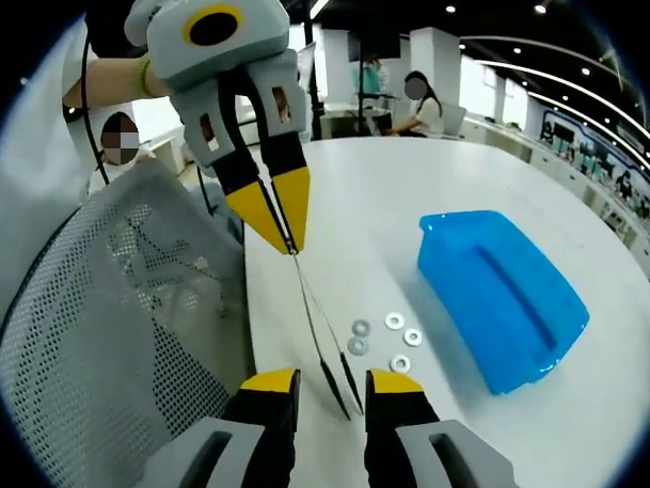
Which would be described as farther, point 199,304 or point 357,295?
point 357,295

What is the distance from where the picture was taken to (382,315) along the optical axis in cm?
17.5

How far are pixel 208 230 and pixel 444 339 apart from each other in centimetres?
24.7

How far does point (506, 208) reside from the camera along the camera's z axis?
31.8 cm

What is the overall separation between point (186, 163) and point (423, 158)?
4346 millimetres

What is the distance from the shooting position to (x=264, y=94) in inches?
3.93

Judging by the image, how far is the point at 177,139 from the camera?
3185mm

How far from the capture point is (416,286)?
19.7 cm

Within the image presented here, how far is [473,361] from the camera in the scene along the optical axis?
130 millimetres

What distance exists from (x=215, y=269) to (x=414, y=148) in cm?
62.8

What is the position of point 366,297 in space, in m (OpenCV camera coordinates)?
(0.037, 0.047, 0.192)

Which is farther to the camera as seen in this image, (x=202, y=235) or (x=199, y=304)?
(x=202, y=235)

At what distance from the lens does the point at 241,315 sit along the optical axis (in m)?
0.200

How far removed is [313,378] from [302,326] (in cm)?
4.5

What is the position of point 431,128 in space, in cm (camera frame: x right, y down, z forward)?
(96.0, -107.7, 170.5)

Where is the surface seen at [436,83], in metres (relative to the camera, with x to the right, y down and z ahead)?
(1.797, -2.719, 2.708)

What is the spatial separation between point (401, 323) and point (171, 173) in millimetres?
265

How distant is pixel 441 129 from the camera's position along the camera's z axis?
1706mm

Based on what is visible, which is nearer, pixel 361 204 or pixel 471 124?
pixel 361 204

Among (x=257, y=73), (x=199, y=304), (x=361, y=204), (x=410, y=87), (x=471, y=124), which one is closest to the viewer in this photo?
(x=257, y=73)

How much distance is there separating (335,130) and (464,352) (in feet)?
9.217

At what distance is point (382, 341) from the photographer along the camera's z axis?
0.514 feet

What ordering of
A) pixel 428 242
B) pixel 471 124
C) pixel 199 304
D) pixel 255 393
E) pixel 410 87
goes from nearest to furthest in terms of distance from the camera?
pixel 255 393
pixel 199 304
pixel 428 242
pixel 410 87
pixel 471 124
